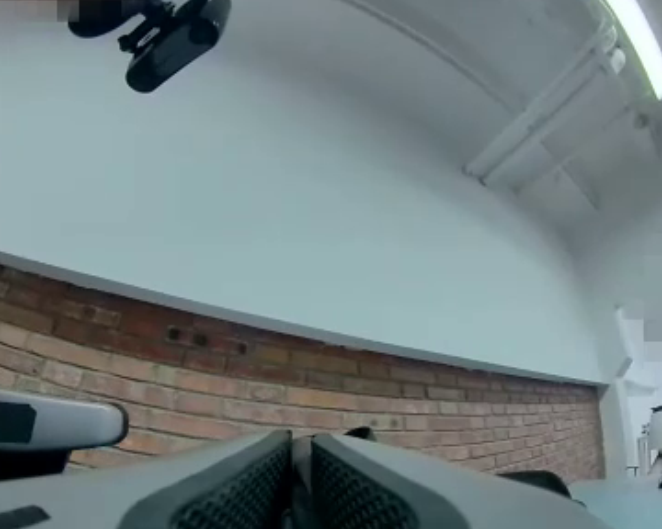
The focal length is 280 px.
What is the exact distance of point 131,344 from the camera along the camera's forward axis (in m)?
0.60

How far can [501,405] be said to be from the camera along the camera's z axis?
112.8 centimetres

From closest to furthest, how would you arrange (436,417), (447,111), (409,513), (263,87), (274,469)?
(409,513) → (274,469) → (436,417) → (263,87) → (447,111)

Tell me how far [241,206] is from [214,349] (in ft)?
1.44

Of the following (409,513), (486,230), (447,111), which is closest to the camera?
(409,513)

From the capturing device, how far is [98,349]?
21.72 inches

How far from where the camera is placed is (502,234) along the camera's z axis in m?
1.66

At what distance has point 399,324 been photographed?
0.88 m

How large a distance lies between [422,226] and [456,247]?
22.3 centimetres

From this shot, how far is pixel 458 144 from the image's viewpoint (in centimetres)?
201.1

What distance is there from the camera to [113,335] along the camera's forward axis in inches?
23.16

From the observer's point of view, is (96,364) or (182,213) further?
(182,213)

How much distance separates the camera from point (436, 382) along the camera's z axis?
3.290ft

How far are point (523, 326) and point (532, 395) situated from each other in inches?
16.87

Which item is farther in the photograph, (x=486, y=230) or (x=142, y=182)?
(x=486, y=230)

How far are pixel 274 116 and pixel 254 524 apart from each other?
1333mm

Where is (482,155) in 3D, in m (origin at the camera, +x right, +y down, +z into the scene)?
(1.005, -0.740, 1.730)

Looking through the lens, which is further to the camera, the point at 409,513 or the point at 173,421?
the point at 173,421

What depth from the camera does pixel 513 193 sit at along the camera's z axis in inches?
88.01

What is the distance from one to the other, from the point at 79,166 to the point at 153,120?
326mm

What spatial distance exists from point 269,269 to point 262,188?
1.011ft

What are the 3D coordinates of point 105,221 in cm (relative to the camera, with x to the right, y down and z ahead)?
(-58.9, -13.3, 60.7)

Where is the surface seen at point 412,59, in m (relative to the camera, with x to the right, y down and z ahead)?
(0.524, -1.290, 1.566)
